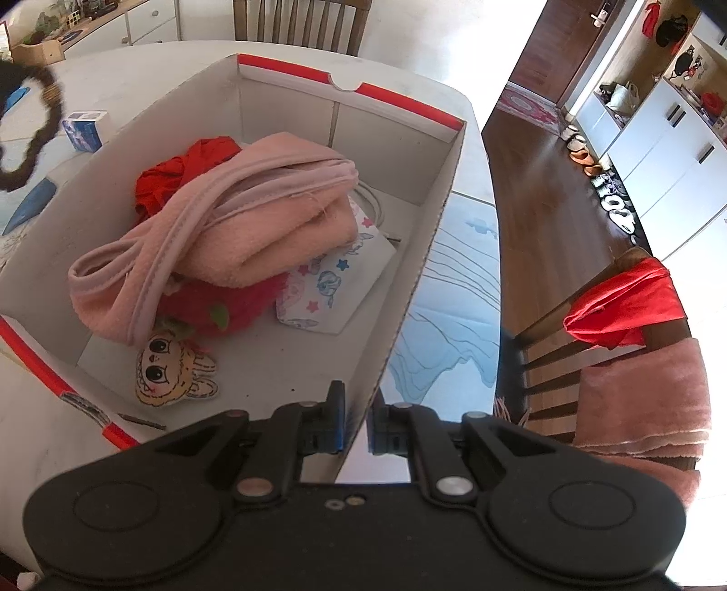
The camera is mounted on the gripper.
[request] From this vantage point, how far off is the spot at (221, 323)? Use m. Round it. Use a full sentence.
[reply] The camera is separated from the spot at (221, 323) by 0.18 meters.
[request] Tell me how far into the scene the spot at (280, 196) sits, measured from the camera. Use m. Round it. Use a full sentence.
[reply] The distance between the lens and the spot at (280, 196) is 0.16 meters.
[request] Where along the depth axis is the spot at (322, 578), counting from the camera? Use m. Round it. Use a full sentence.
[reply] The spot at (322, 578) sits 0.04 meters from the camera.
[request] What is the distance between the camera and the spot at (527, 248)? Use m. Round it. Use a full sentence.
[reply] In camera coordinates, the spot at (527, 248) has a depth of 1.35 meters.
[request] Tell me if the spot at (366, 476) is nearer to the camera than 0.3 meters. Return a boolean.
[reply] true
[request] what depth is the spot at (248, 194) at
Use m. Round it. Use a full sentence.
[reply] Measured from the camera, the spot at (248, 194) is 0.15 meters away.
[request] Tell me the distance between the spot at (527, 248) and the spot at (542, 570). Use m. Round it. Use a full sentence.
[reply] distance from the spot at (527, 248) to the spot at (542, 570) is roughly 1.54 meters
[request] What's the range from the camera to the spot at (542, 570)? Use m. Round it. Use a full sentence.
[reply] In this image, the depth of the spot at (542, 570) is roughly 0.03 meters.
